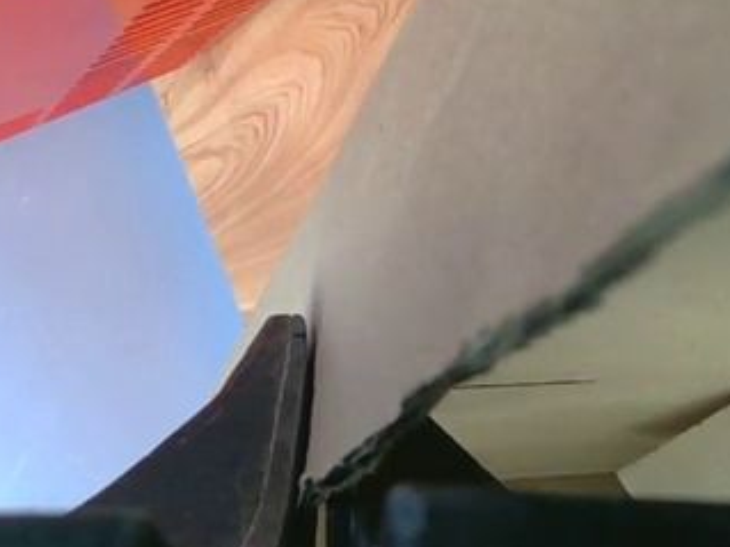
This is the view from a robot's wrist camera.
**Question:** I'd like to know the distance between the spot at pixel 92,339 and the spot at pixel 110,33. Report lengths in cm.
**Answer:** ~37.7 centimetres

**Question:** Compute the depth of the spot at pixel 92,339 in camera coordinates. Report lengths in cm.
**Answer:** ~72.5 centimetres

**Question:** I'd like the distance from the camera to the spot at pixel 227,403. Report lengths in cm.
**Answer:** ~10.7 centimetres

